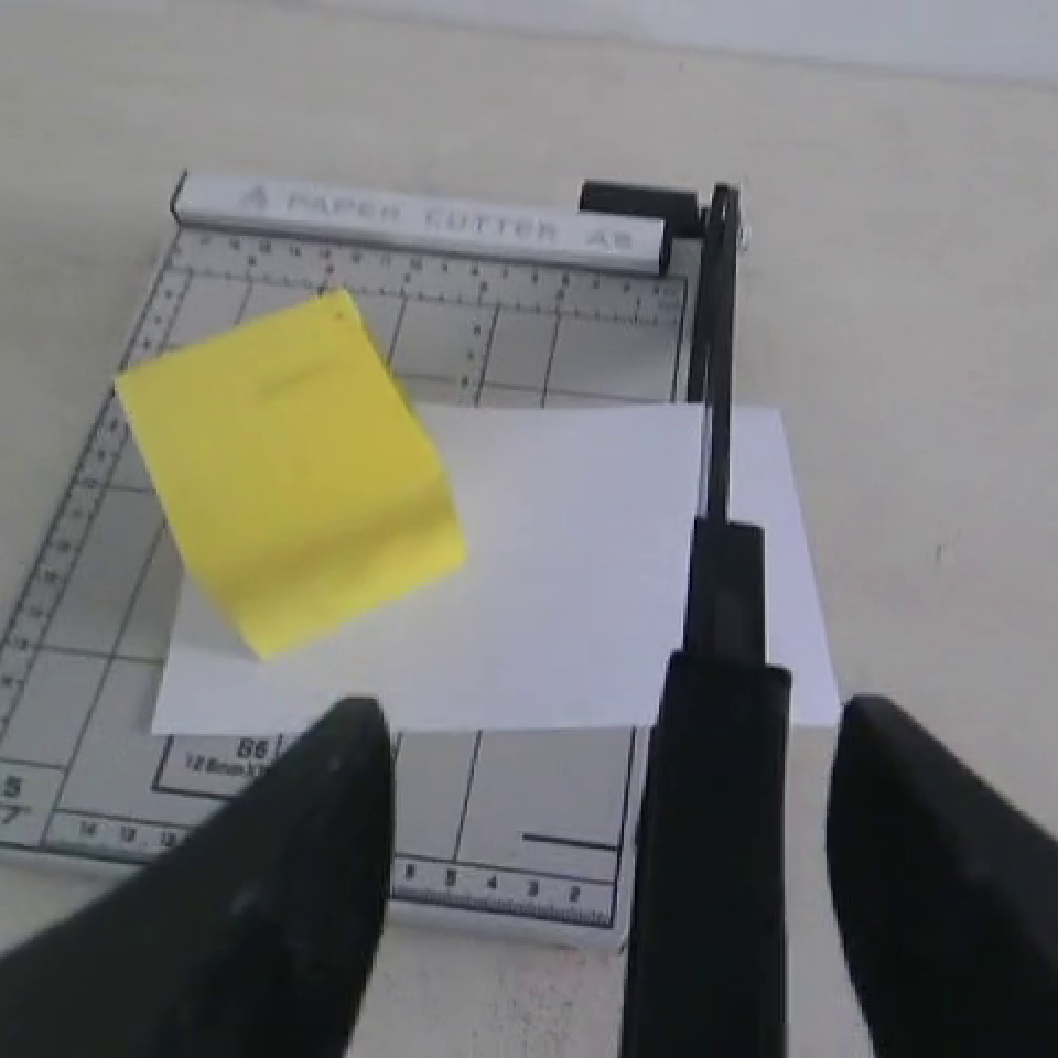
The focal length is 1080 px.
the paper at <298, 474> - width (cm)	6.0
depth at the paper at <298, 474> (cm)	25.1
